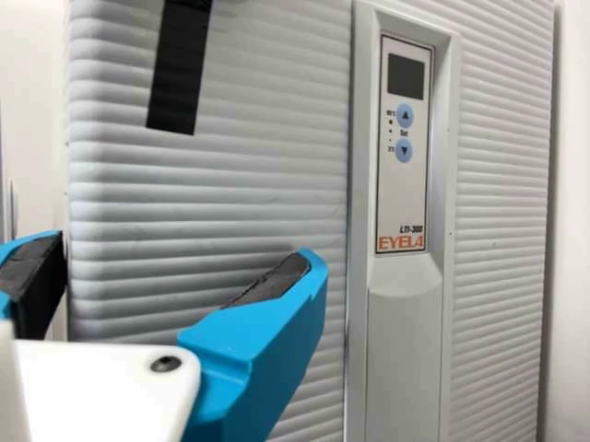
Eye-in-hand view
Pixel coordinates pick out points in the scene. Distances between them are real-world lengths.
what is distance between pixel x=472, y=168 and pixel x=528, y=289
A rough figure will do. 8 centimetres
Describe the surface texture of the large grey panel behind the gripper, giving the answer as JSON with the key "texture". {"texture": "horizontal ridges"}
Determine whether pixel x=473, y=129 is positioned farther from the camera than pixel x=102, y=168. yes
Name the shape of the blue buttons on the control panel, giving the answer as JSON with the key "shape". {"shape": "round"}
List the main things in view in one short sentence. The photo shows a grey appliance with a control panel, a strip of black tape, and a blue and white gripper.
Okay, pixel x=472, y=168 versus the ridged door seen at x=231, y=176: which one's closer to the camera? the ridged door seen at x=231, y=176
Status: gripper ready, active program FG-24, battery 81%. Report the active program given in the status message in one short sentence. The active program is FG-24.
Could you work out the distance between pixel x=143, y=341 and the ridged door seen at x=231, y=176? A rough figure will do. 6 centimetres
